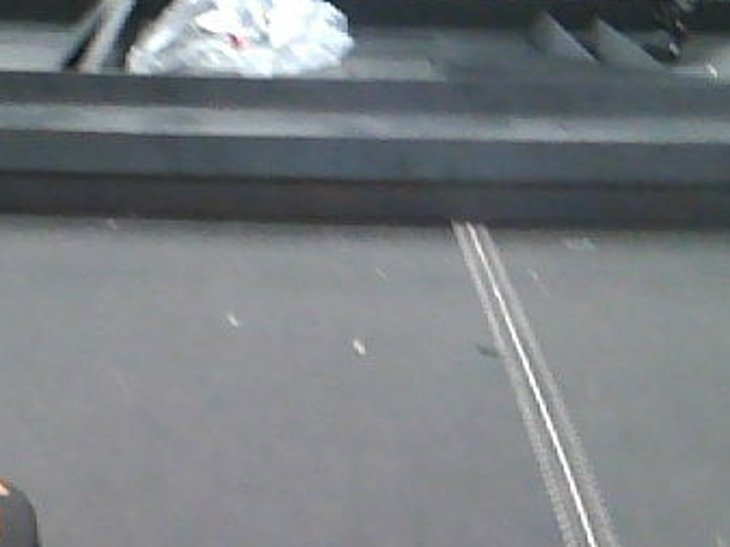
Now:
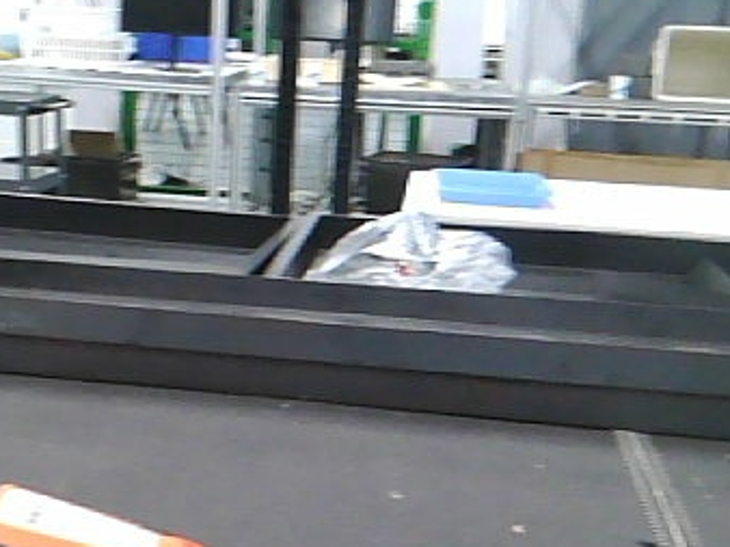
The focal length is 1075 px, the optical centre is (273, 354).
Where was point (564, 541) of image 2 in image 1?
[406, 356]
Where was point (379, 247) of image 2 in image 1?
[208, 17]
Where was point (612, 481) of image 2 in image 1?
[453, 284]
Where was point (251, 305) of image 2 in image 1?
[70, 105]
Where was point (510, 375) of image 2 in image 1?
[347, 175]
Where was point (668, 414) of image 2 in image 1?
[507, 204]
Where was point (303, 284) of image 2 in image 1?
[125, 77]
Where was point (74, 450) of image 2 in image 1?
out of view
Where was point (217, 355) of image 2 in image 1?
[30, 173]
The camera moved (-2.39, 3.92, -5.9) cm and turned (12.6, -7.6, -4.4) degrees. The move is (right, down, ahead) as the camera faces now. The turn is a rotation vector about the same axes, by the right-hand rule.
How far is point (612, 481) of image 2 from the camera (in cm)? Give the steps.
In image 1: (453, 284)
Lens distortion: small
With the camera's turn undone = (453, 284) rotated by (-12.6, 7.6, 4.4) degrees = (603, 544)
Disparity in y = 544 - 481 = 63 px
Pixels from centre = 544 - 354 = 190 px
Depth = (focal length × move down - pixels from centre × move ahead) / disparity = (1075 × 3.92 - 190 × (-5.9)) / 63 = (4214 - (-1121)) / 63 = 5335 / 63 = 84.7 cm
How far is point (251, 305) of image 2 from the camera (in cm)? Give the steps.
In image 1: (70, 105)
Lens distortion: small
With the camera's turn undone = (70, 105) rotated by (-12.6, 7.6, 4.4) degrees = (229, 339)
Disparity in y = 339 - 305 = 34 px
Pixels from centre = 339 - 354 = -15 px
Depth = (focal length × move down - pixels from centre × move ahead) / disparity = (1075 × 3.92 - (-15) × (-5.9)) / 34 = (4214 - 88.5) / 34 = 4125.5 / 34 = 121.3 cm
